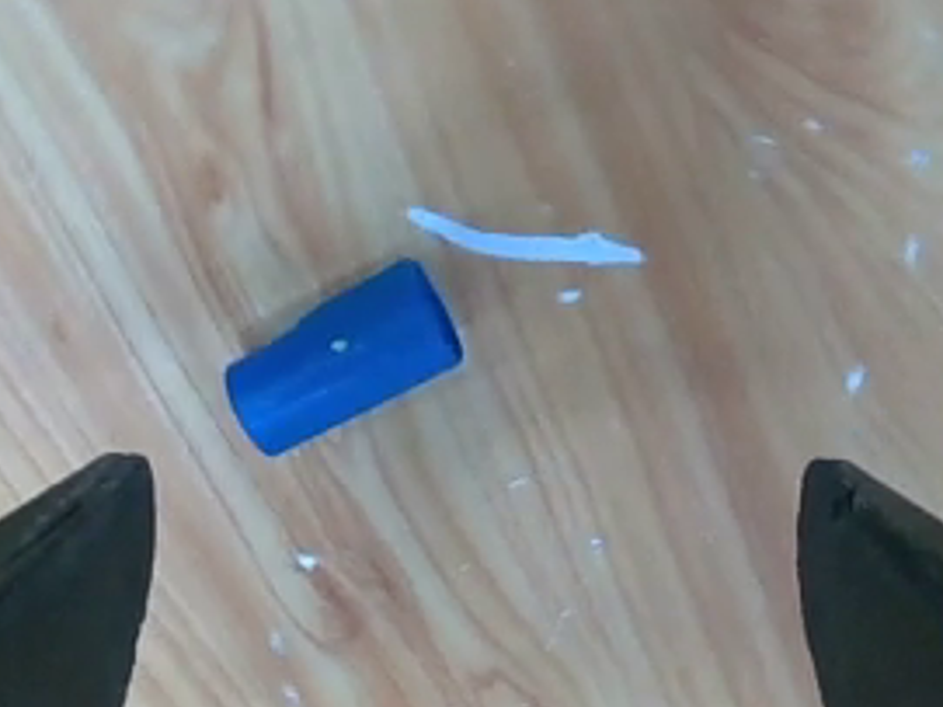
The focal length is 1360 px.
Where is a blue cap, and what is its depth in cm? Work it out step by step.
Location: (381, 336)
Opposite edges: (235, 414), (445, 304)
Span in pixels = √((445 − 235)² + (414 − 304)²) = 237 px
Actual span ≈ 3.2 cm
Depth = focal length × actual span / span in pixels = 1360 × 3.2 / 237 = 18.4 cm
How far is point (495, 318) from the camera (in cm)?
19.8
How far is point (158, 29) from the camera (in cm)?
18.1
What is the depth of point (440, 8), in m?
0.181
